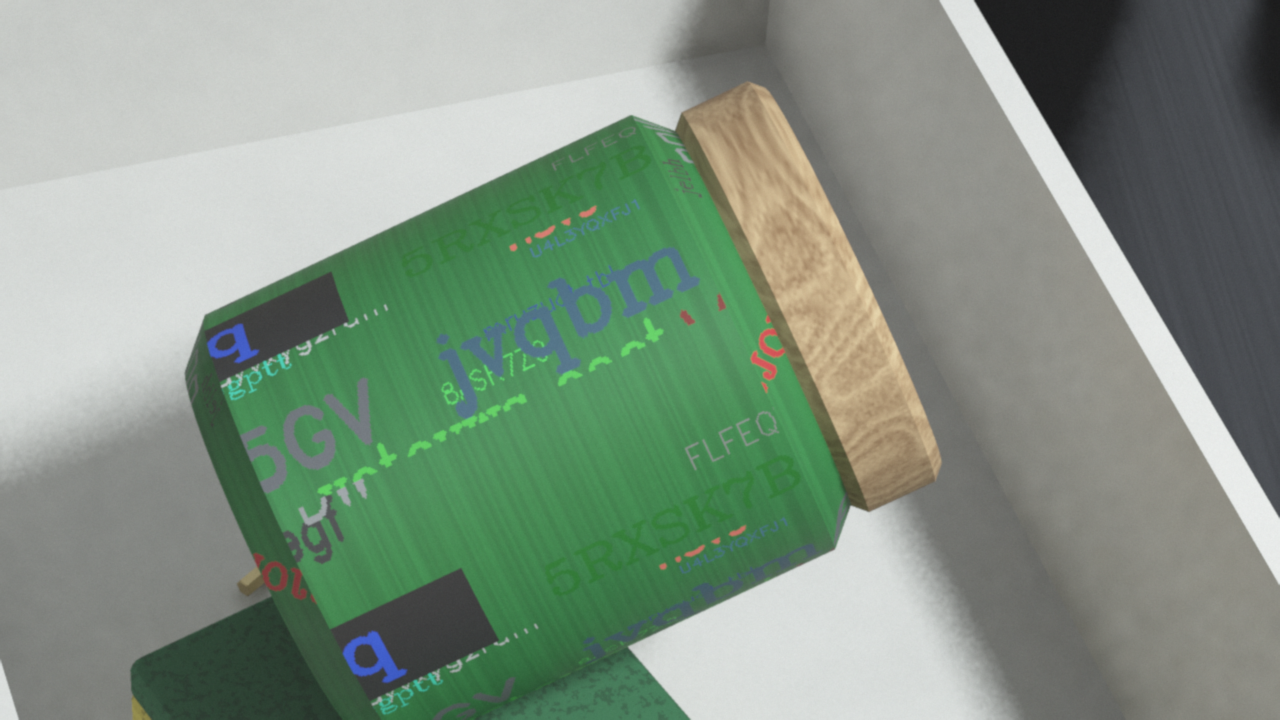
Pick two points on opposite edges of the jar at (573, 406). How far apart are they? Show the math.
Physical size ≈ 9.6 cm
Edges: (253, 556), (861, 272)
Size in the image = √((861 − 253)² + (556 − 272)²) = 671 px
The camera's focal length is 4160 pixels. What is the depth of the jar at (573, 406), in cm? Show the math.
Distance = focal length × physical size / size in the image = 4160 × 9.6 / 671 = 59.5 cm
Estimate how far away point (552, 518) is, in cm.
59.6
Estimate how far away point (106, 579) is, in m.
0.71
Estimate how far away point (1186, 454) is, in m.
0.66
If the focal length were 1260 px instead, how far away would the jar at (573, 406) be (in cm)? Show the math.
Distance = focal length × physical size / size in the image = 1260 × 9.6 / 671 = 18.0 cm
